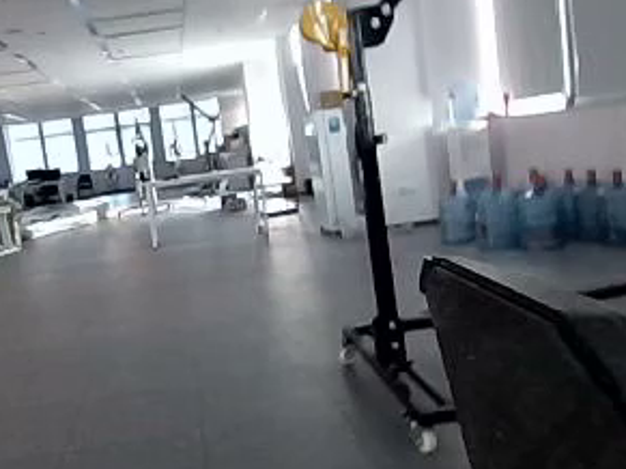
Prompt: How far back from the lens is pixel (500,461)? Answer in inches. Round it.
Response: 3 inches.

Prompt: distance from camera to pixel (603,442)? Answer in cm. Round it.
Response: 7 centimetres.

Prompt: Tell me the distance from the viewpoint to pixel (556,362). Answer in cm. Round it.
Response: 7 centimetres.

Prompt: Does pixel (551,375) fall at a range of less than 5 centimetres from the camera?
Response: No.

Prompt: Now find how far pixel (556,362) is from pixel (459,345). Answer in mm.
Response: 22 millimetres.

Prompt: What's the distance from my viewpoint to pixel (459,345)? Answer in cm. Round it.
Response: 9 centimetres.

